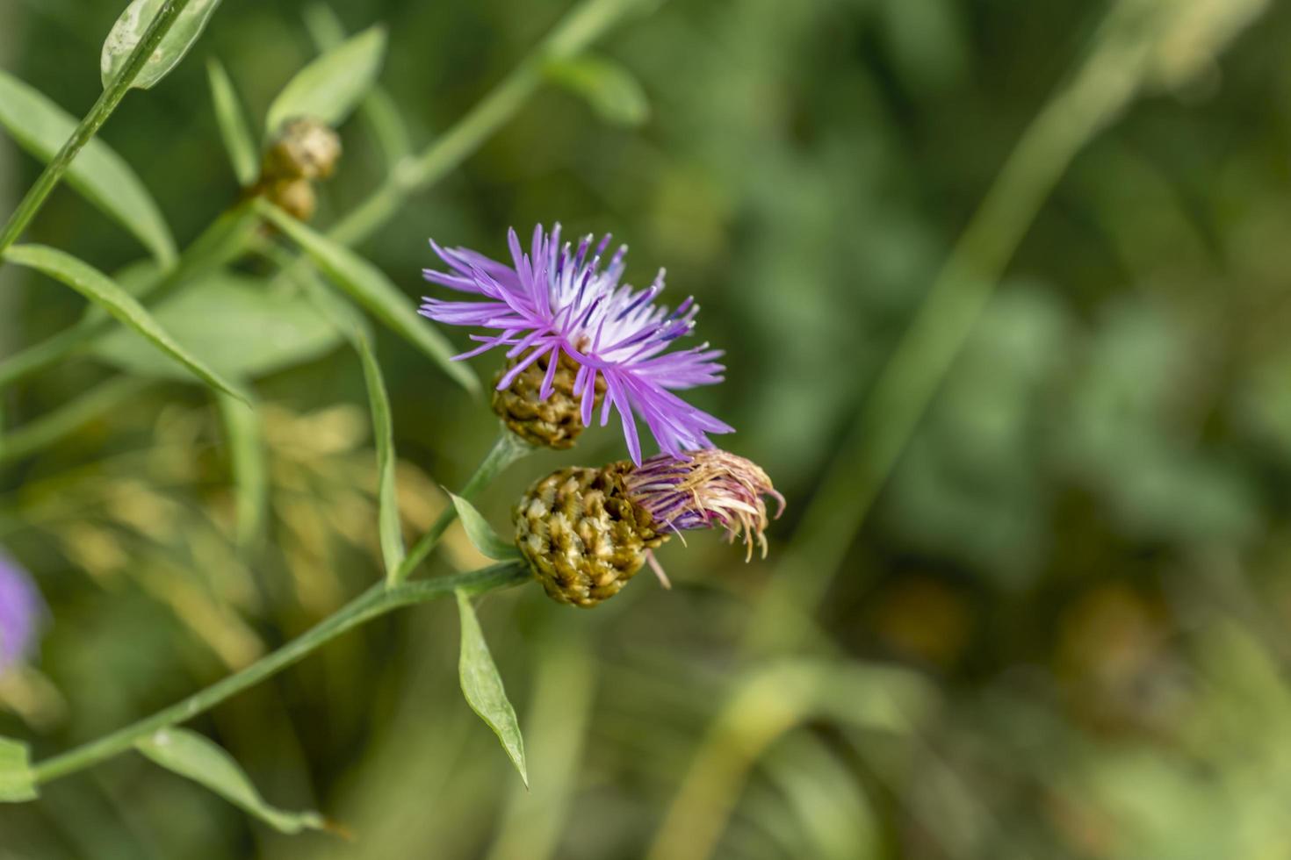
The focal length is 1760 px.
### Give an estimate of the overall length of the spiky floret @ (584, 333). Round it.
roughly 3 cm

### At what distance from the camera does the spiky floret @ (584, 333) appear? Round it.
roughly 17 cm

